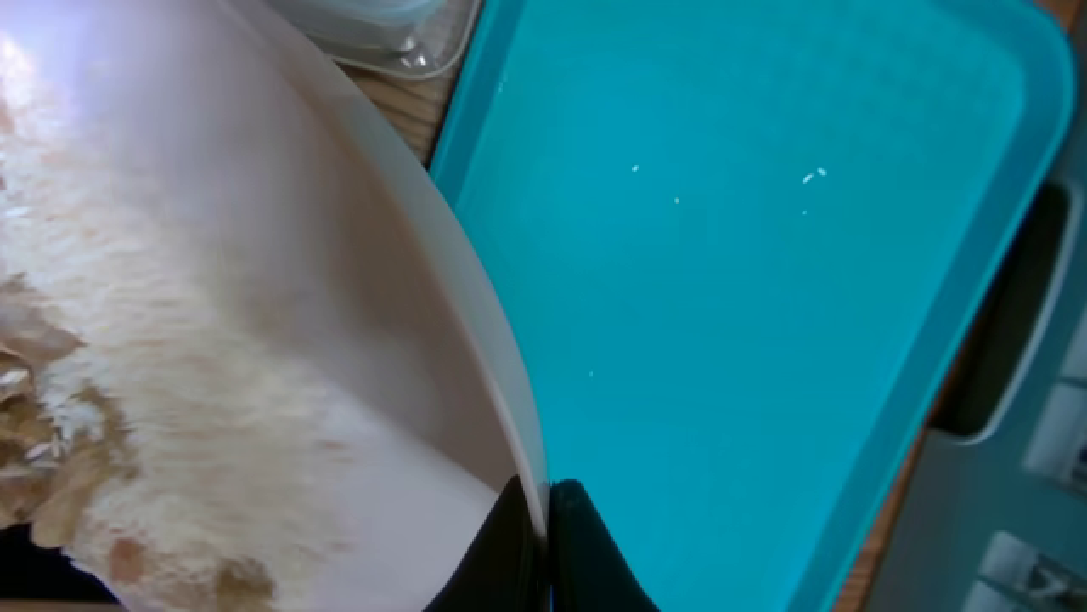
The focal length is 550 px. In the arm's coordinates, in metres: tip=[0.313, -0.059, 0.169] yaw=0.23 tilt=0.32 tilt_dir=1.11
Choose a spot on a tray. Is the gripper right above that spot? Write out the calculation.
Tray: pixel (737, 172)
Spot straight below the gripper: (465, 303)
Offset right in the picture ≈ 0.135 m
Offset up in the picture ≈ 0.063 m
Picture right, in the arm's axes = (cos(yaw), sin(yaw)) = (cos(0.23), sin(0.23)) = (0.974, 0.228)
Picture up, in the arm's axes = (-sin(yaw), cos(yaw)) = (-0.228, 0.974)
Move = offset right * picture right + offset up * picture up = 0.135 * (0.974, 0.228) + 0.063 * (-0.228, 0.974) = (0.117, 0.092) m
Goal = tip + move = (0.313, -0.059) + (0.117, 0.092) = (0.430, 0.033) m
Length of the move = sqrt(0.117^2 + 0.092^2) = 0.149 m
Lined up (within 0.02 m)? 0.149 >= 0.02, so no
